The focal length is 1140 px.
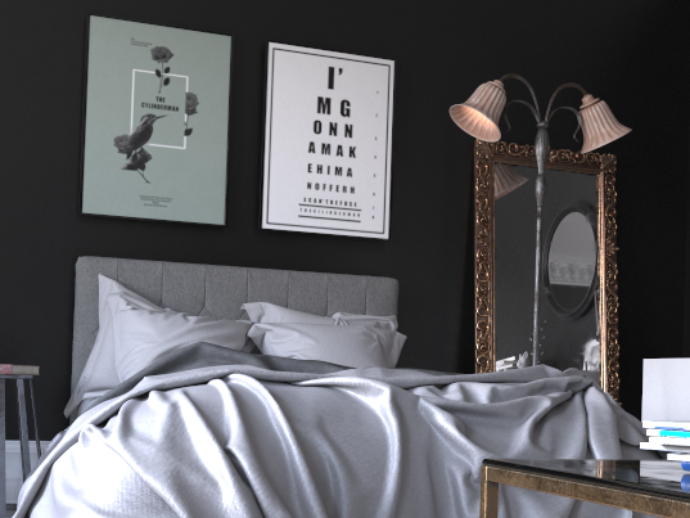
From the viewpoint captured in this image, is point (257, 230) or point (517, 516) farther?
point (257, 230)

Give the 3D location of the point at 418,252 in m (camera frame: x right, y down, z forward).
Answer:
(0.44, -0.04, 6.80)

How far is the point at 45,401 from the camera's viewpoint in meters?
6.05

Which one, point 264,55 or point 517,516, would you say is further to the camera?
point 264,55

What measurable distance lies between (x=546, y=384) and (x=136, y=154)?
299cm

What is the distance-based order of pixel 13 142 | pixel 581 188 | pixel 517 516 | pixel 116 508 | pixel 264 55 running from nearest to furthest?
pixel 116 508 → pixel 517 516 → pixel 13 142 → pixel 264 55 → pixel 581 188

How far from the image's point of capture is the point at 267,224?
21.2 ft

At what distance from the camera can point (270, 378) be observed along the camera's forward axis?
3978 millimetres

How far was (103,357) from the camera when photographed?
579 centimetres

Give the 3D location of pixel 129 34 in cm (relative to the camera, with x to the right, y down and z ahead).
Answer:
(-115, -120, 633)

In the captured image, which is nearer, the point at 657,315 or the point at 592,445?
the point at 592,445

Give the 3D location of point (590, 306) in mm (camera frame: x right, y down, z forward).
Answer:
(1529, 294, 7024)

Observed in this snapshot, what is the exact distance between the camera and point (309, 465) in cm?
358

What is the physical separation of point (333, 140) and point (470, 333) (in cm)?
141

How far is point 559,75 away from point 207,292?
2.68m

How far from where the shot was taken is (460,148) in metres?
6.95

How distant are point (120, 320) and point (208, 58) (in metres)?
1.61

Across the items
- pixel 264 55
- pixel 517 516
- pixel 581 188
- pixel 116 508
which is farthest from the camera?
pixel 581 188

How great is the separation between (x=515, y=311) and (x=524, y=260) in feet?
1.07

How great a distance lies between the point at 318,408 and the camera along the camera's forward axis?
3.77 metres

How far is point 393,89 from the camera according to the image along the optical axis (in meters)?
6.79

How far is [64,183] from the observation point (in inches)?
244

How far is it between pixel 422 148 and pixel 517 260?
2.91ft
